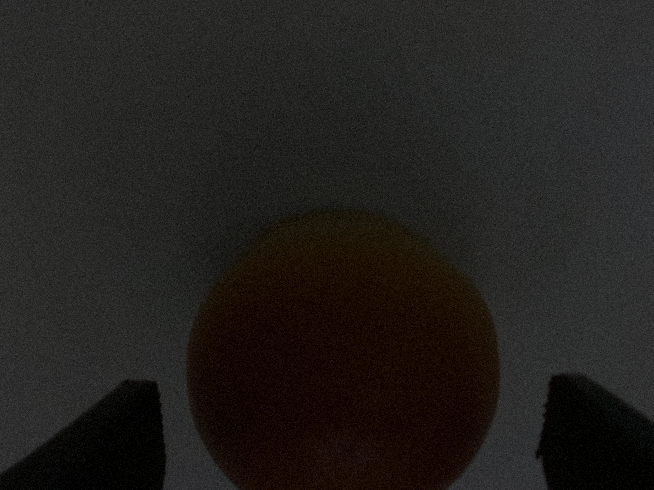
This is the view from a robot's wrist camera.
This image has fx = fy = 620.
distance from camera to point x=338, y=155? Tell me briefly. Close to 14.7 centimeters.
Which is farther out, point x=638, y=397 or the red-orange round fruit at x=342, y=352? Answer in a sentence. That's point x=638, y=397.
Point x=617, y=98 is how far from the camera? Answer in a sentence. It's about 13.7 centimeters away.
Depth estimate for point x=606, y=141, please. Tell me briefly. Looks like 14.1 centimeters.
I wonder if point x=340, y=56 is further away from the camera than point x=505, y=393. no
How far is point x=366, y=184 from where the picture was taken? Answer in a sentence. I'd say 14.9 centimeters.
